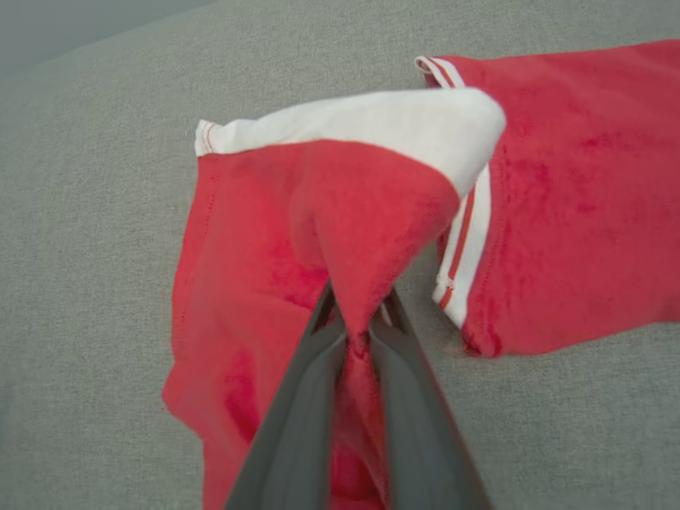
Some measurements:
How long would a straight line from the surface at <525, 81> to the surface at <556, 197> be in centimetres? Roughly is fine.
Approximately 7 centimeters.
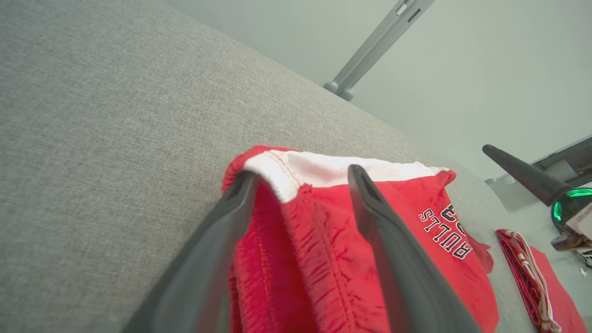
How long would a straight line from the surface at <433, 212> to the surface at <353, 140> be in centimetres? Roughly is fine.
Approximately 13 centimeters.
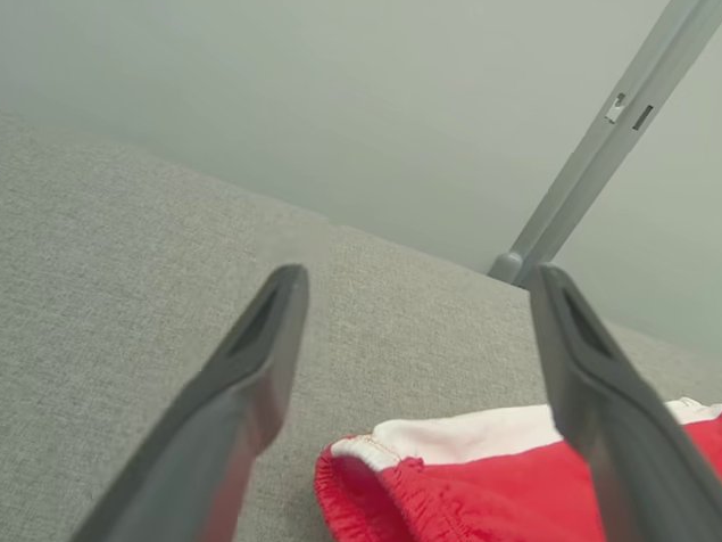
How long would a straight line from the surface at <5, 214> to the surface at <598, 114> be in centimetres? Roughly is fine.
Approximately 63 centimeters.
